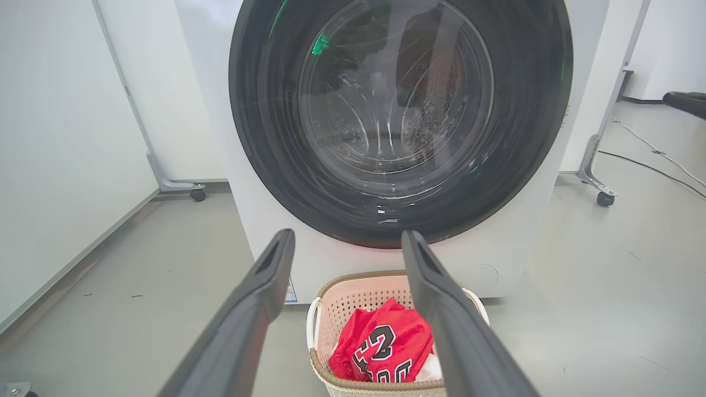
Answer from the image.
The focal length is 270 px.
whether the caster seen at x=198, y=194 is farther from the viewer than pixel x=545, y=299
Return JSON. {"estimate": true}
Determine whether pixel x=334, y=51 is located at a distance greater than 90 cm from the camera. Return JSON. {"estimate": false}
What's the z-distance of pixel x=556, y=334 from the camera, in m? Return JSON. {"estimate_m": 0.588}
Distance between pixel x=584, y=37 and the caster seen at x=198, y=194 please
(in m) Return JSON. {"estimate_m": 1.241}
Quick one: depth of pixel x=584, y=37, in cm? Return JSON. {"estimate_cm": 35.9}
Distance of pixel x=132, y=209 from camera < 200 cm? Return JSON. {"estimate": true}
